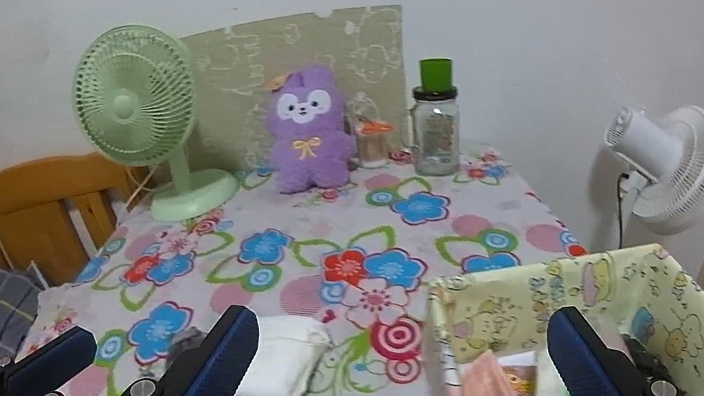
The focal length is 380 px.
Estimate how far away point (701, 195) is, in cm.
53.3
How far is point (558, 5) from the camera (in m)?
0.638
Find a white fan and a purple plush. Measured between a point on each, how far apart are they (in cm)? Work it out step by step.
White fan: at (678, 160), depth ≈ 60.2 cm
Purple plush: at (311, 152), depth ≈ 57.8 cm
Difference in the image plane ≈ 69.5 cm
Depth difference = 60.2 − 57.8 = 2.4 cm
Total distance = √(difference in the image plane² + depth difference²) = √(69.5² + 2.4²) = 69.5 cm
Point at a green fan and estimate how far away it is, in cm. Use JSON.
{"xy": [135, 88], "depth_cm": 39.7}
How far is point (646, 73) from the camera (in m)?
0.723
